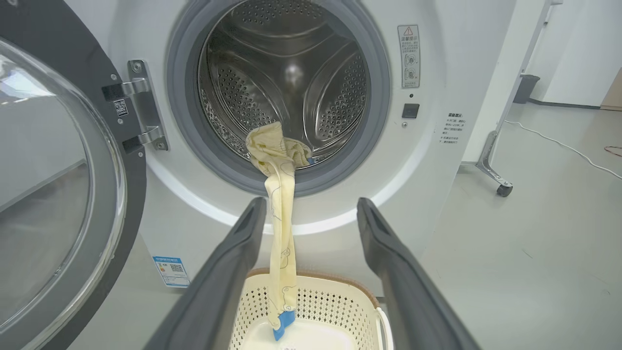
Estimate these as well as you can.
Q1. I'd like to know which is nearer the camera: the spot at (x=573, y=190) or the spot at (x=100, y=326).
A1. the spot at (x=100, y=326)

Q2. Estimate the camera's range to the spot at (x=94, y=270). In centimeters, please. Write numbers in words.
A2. twenty-two centimetres

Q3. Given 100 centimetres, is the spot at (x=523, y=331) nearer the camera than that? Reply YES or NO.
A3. YES

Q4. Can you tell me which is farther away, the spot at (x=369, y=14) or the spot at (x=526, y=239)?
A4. the spot at (x=526, y=239)

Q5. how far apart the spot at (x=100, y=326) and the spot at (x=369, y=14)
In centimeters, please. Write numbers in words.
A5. eighty centimetres

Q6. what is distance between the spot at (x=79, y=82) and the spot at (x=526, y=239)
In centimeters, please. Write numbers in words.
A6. one hundred sixteen centimetres

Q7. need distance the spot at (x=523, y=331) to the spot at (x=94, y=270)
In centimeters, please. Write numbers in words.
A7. eighty centimetres

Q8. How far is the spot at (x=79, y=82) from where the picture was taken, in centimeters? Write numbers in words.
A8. twenty-four centimetres

